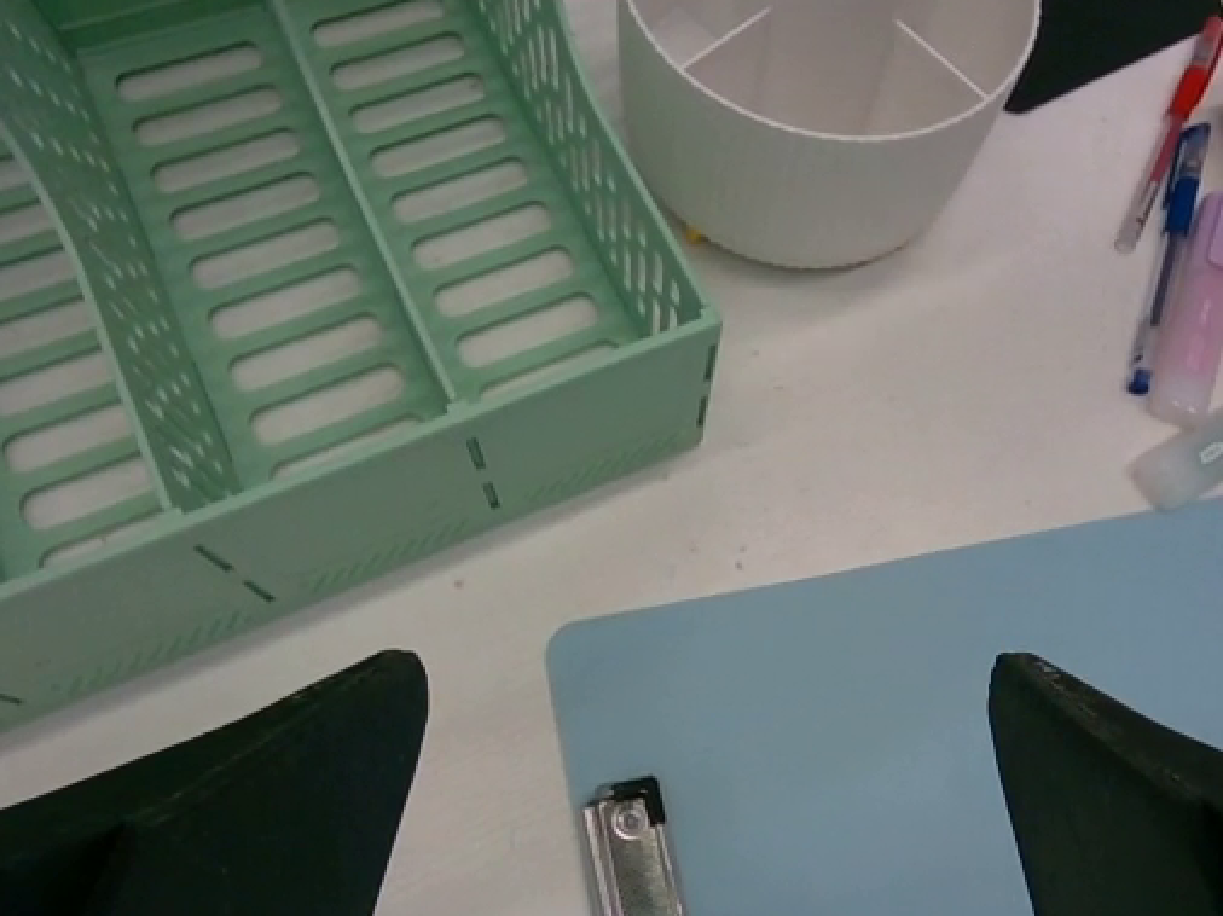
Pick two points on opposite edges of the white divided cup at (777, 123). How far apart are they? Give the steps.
Actual size ≈ 12.7 cm
Endpoints: (629, 123), (992, 123)
Apparent size = 992 - 629 = 363 px
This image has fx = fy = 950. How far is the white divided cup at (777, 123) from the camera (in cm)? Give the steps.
Depth = focal length * actual size / apparent size = 950 * 12.7 / 363 = 33.2 cm
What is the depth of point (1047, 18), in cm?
45.1
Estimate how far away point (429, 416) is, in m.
0.353
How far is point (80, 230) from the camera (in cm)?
28.1
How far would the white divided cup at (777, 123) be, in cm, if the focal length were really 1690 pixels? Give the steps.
Depth = focal length * actual size / apparent size = 1690 * 12.7 / 363 = 59.1 cm
